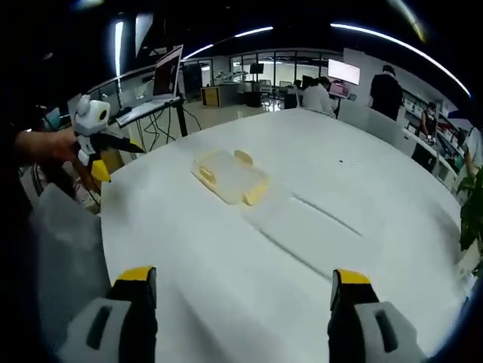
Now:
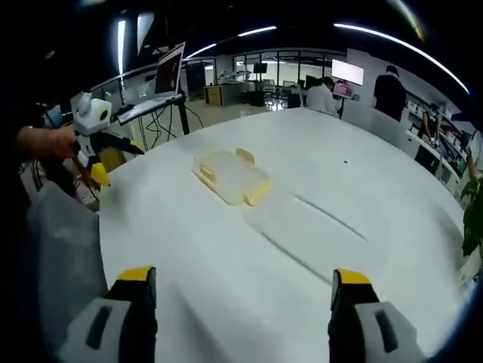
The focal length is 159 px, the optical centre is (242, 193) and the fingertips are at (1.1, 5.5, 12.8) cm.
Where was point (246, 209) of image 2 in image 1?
[245, 208]
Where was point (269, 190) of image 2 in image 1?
[267, 190]
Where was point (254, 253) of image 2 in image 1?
[254, 250]
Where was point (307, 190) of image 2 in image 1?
[304, 189]
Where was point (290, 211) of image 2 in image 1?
[288, 210]
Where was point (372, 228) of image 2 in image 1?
[369, 225]
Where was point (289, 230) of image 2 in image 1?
[287, 228]
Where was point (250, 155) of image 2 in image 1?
[248, 157]
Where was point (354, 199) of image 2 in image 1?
[350, 197]
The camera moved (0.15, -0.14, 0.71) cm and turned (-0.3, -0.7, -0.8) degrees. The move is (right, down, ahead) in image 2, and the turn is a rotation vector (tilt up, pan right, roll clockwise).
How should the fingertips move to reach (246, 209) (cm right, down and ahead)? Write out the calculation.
Match in image 1: (245, 208)
Lens distortion: small
Corrected for the turn = (245, 208) rotated by (0.3, 0.7, 0.8) degrees = (247, 207)
Shift in y = 207 - 209 = -2 px, too small to triangulate
Depth by eye ≈ 26.4 cm
Right of the camera = (x - centre x) × depth / focal length = (246 - 242) × 26.4 / 159 = 0.7 cm
Down from the camera = (y - centre y) × depth / focal length = (209 - 193) × 26.4 / 159 = 2.7 cm
Offset = (right, down, depth) - fingertips = (0.7, 2.7, 26.4) - (1.1, 5.5, 12.8) = (-0.4, -2.8, 13.6) cm
Between the fingers? no
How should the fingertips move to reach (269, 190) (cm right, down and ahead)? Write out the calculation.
Match in image 1: (267, 190)
Lens distortion: small
Corrected for the turn = (267, 190) rotated by (0.3, 0.7, 0.8) degrees = (269, 190)
Shift in x = 269 - 269 = 0 px, too small to triangulate
Depth by eye ≈ 29.7 cm
Right of the camera = (x - centre x) × depth / focal length = (269 - 242) × 29.7 / 159 = 5.0 cm
Down from the camera = (y - centre y) × depth / focal length = (190 - 193) × 29.7 / 159 = -0.6 cm
Offset = (right, down, depth) - fingertips = (5.0, -0.6, 29.7) - (1.1, 5.5, 12.8) = (3.9, -6.1, 16.9) cm
Between the fingers? no
